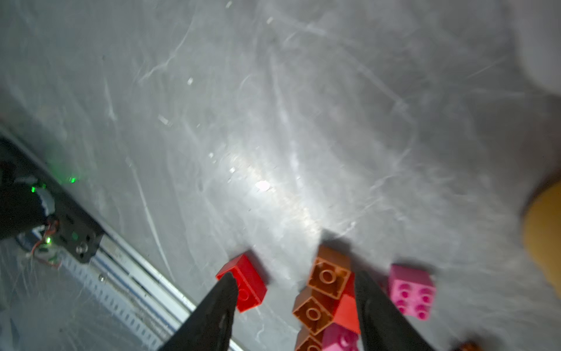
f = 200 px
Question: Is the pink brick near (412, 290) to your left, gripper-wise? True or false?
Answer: False

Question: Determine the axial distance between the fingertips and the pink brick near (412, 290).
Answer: 5 centimeters

